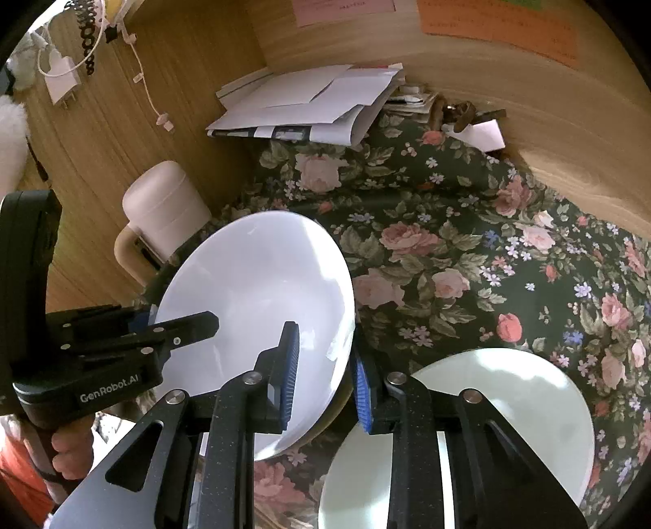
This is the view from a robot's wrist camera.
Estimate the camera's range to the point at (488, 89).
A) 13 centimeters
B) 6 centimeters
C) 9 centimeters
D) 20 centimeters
D
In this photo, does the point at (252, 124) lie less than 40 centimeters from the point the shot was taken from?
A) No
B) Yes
B
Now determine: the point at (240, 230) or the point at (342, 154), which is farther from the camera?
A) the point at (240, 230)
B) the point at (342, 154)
B
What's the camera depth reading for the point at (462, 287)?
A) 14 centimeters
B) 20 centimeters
B
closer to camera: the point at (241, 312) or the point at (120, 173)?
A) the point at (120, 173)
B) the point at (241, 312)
B
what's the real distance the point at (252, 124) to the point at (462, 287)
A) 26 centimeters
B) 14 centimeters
A
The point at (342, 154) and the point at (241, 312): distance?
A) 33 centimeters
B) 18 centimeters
B
